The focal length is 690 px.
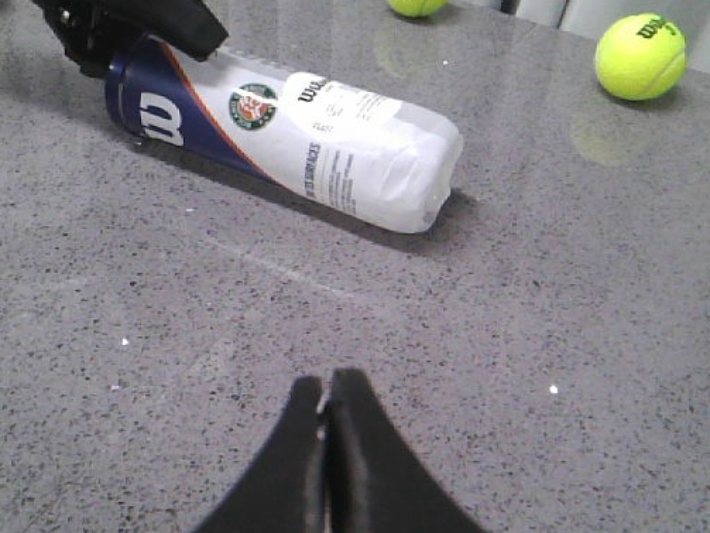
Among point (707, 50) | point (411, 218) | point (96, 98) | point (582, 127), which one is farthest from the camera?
point (707, 50)

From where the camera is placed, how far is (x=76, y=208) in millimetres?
409

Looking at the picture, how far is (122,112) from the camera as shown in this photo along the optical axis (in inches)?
17.08

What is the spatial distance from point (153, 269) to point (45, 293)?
55 mm

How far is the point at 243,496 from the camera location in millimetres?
78

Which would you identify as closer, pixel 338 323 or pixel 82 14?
pixel 338 323

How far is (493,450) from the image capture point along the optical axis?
0.32 m

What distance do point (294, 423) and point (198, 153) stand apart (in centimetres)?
36.5

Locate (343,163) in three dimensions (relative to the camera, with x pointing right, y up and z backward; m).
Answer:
(-0.006, 0.058, -0.388)

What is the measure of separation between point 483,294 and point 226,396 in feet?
0.51

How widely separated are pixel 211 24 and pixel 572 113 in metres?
0.30

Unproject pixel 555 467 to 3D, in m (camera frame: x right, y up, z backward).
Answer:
(0.089, -0.089, -0.320)

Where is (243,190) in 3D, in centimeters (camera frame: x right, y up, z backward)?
(-7.1, 4.9, -44.0)

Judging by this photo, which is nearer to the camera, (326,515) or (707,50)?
(326,515)

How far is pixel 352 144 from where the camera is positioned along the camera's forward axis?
1.265 ft

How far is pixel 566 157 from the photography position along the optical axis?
508 millimetres

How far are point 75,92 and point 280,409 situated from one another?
312 millimetres

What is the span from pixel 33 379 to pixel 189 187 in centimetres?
15.9

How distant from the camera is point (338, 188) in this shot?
397 millimetres

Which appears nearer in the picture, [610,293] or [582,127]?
[610,293]

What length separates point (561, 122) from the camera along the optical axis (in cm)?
54.4

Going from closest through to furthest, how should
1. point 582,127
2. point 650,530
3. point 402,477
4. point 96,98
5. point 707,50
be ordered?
point 402,477, point 650,530, point 96,98, point 582,127, point 707,50

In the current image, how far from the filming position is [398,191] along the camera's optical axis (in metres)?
0.38
